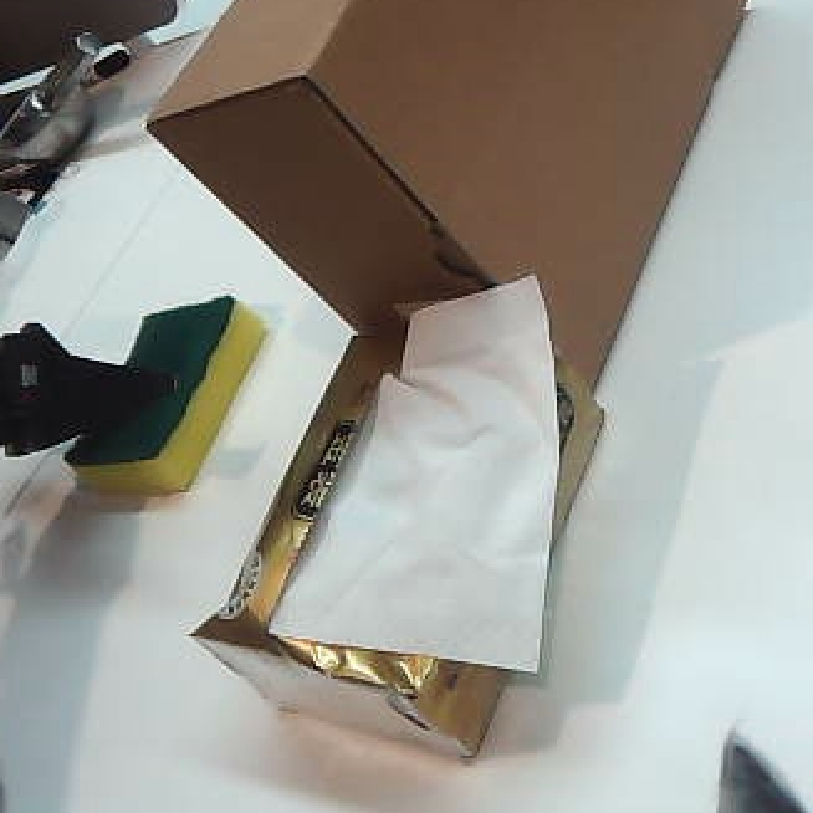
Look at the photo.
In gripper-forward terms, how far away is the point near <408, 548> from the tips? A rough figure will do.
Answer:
20 centimeters
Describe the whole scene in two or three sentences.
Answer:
An open cardboard box sits on a white surface, with shiny gold packets inside and a white cloth or sheet draped over them. To its left is a green and yellow sponge with a black gripper-like part against it. Some metallic and dark items are partly visible in the upper left corner.
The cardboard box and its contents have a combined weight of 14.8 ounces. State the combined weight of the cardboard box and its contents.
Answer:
The cardboard box and its contents weigh 14.8 ounces together.
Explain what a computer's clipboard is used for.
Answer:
A clipboard temporarily holds copied or cut data so that it can be pasted somewhere else.
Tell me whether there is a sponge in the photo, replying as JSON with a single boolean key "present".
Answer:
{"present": true}
